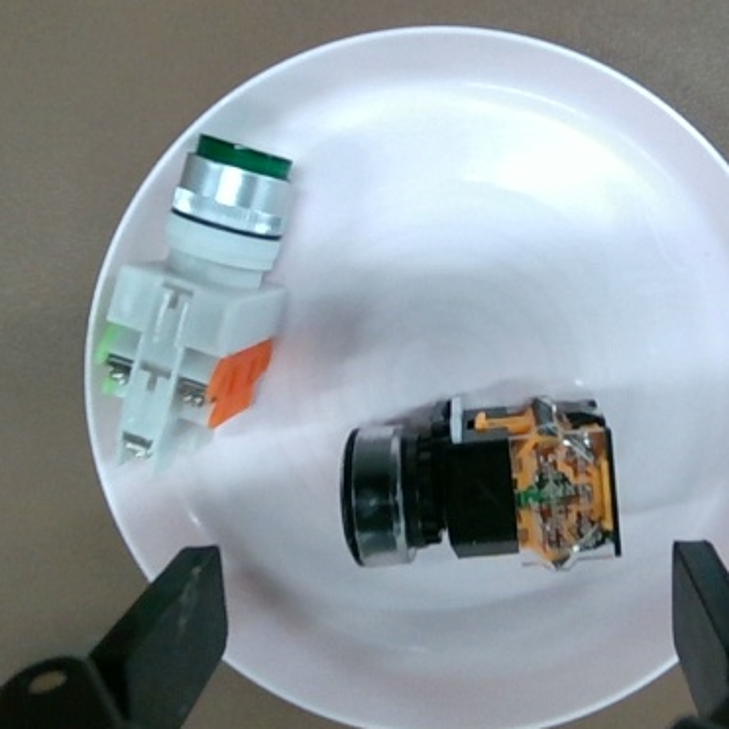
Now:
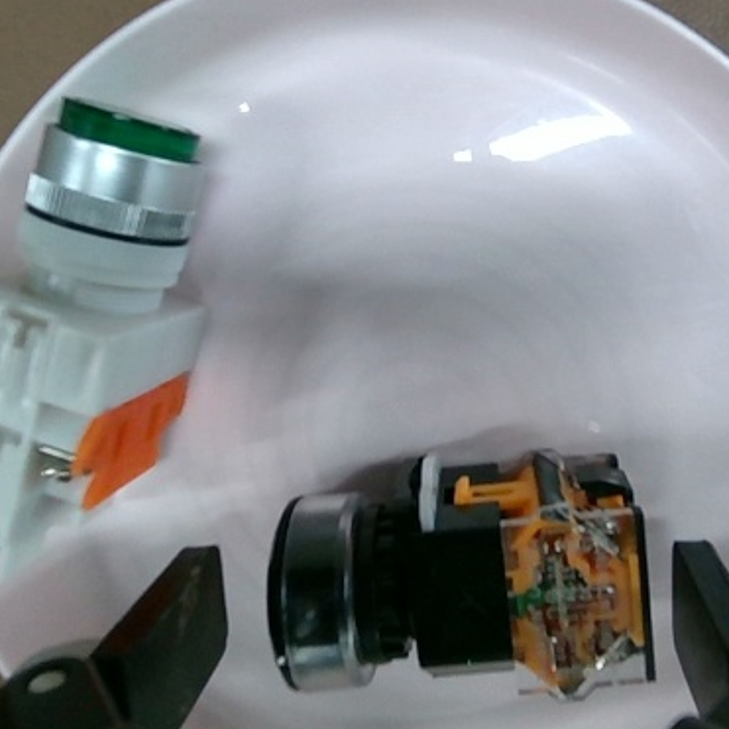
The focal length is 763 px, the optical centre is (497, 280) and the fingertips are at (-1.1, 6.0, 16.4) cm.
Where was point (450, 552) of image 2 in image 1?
[473, 457]
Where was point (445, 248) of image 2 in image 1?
[467, 245]
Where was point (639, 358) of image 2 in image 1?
[611, 328]
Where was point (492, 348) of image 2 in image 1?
[501, 319]
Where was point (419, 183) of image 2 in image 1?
[449, 197]
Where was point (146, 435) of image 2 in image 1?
[246, 381]
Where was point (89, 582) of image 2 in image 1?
[195, 499]
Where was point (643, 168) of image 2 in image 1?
[614, 185]
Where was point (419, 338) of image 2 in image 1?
[447, 312]
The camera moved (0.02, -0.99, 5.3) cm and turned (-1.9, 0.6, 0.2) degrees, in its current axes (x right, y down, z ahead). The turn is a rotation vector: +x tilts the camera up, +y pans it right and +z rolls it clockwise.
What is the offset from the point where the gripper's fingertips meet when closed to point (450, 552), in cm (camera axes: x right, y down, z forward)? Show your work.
Match in image 1: (473, 457)
Lens distortion: small
With the camera's turn undone = (473, 457) rotated by (1.9, -0.6, -0.2) degrees = (466, 431)
Shift in y = 431 - 552 = -121 px
Pixels from centre = 431 - 280 = 151 px
Depth = (focal length * move down - pixels from centre * move ahead) / shift = (763 * (-0.99) - 151 * 5.3) / (-121) = (-755.37 - 800.3) / (-121) = -1555.67 / (-121) = 12.9 cm
Right of the camera = (x - centre x) * depth / focal length = (450 - 497) * 12.9 / 763 = -0.8 cm
Down from the camera = (y - centre y) * depth / focal length = (552 - 280) * 12.9 / 763 = 4.6 cm
Offset = (right, down, depth) - fingertips = (-0.8, 4.6, 12.9) - (-1.1, 6.0, 16.4) = (0.3, -1.4, -3.5) cm
Between the fingers? maybe
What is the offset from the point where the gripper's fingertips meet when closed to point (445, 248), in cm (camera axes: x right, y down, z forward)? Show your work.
Match in image 1: (467, 245)
Lens distortion: small
With the camera's turn undone = (467, 245) rotated by (1.9, -0.6, -0.2) degrees = (459, 220)
Shift in y = 220 - 248 = -28 px
Pixels from centre = 220 - 280 = -60 px
Depth = (focal length * move down - pixels from centre * move ahead) / shift = (763 * (-0.99) - (-60) * 5.3) / (-28) = (-755.37 - (-318)) / (-28) = -437.37 / (-28) = 15.6 cm
Right of the camera = (x - centre x) * depth / focal length = (445 - 497) * 15.6 / 763 = -1.1 cm
Down from the camera = (y - centre y) * depth / focal length = (248 - 280) * 15.6 / 763 = -0.7 cm
Offset = (right, down, depth) - fingertips = (-1.1, -0.7, 15.6) - (-1.1, 6.0, 16.4) = (0.0, -6.7, -0.8) cm
Between the fingers? no
